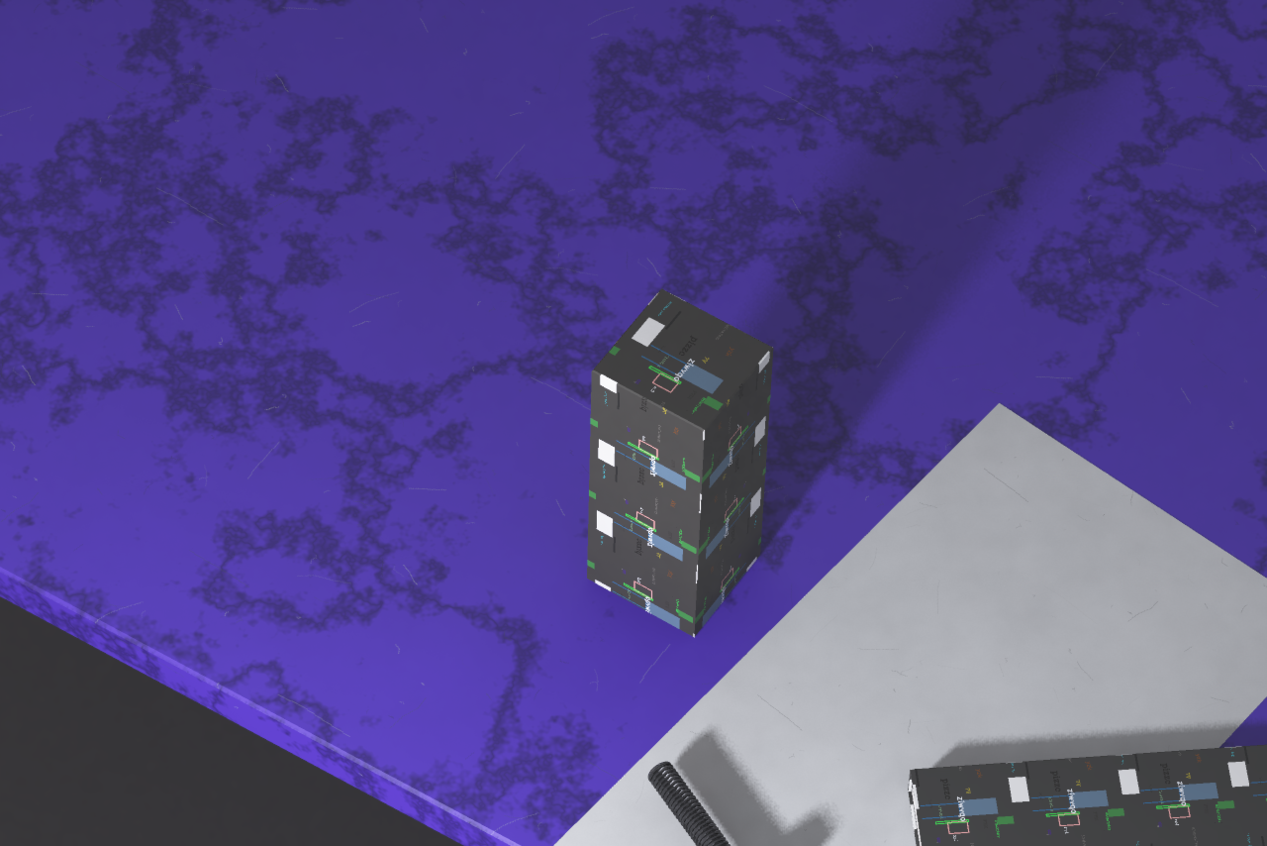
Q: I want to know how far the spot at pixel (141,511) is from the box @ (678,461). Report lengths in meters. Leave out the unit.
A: 0.35
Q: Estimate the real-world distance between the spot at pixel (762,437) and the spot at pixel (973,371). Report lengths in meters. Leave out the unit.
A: 0.23
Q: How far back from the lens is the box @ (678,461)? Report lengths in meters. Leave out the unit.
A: 3.11
